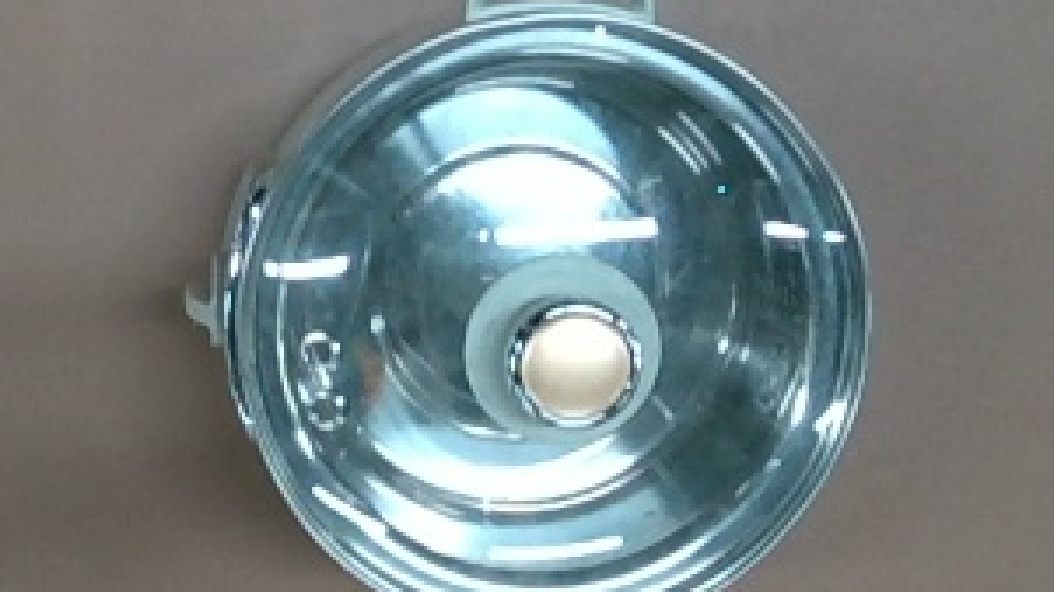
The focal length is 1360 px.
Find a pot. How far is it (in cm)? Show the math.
Pixel: (530, 313)
Opposite edges: (309, 534), (786, 111)
Size in pixels = √((786 − 309)² + (534 − 111)²) = 638 px
Actual size ≈ 24.0 cm
Depth = focal length × actual size ÷ size in pixels = 1360 × 24.0 ÷ 638 = 51.2 cm
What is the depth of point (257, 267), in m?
0.521
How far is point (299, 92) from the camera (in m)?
0.631
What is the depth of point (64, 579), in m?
0.661
